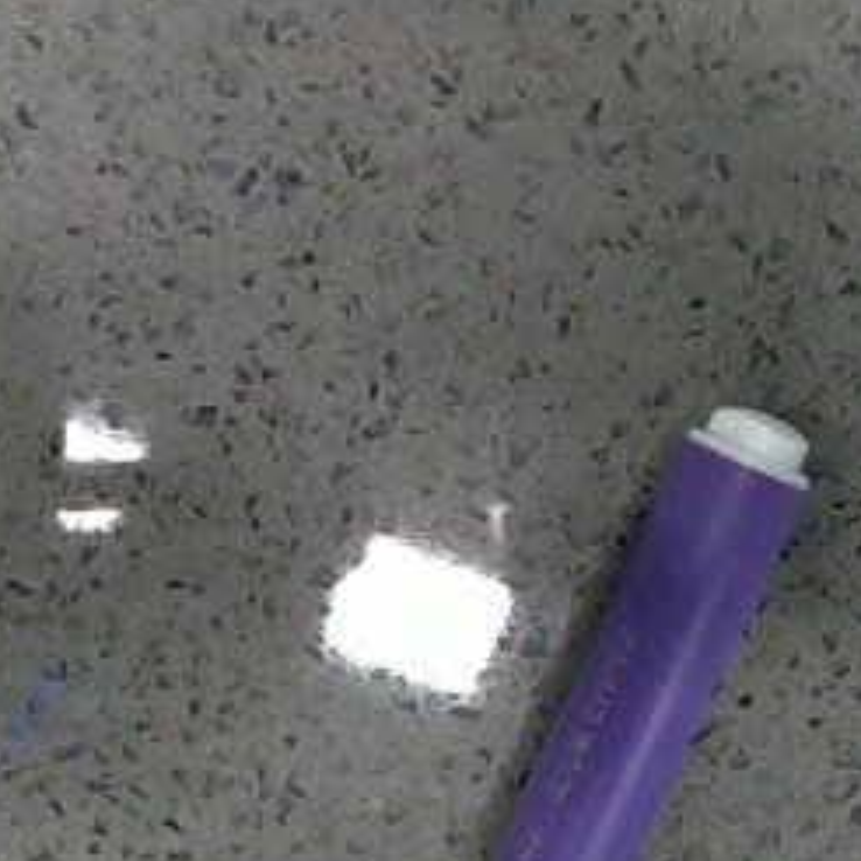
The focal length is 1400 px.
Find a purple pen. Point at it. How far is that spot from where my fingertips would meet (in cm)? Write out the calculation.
Where the fingertips would meet: at (412, 608), depth ~ 10.2 cm
Purple pen: at (729, 502), depth ~ 15.7 cm
Forward = object depth - fingertip depth = 15.7 - 10.2 = 5.5 cm
Right of the fingertips ~ 4.1 cm
Down from the fingertips ~ 0.0 cm
Distance = sqrt(forward**2 + right**2 + down**2) = sqrt(5.5**2 + 4.1**2 + 0.0**2) = 6.9 cm
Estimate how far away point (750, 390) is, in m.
0.168
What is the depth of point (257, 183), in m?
0.163
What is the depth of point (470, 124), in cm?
16.4
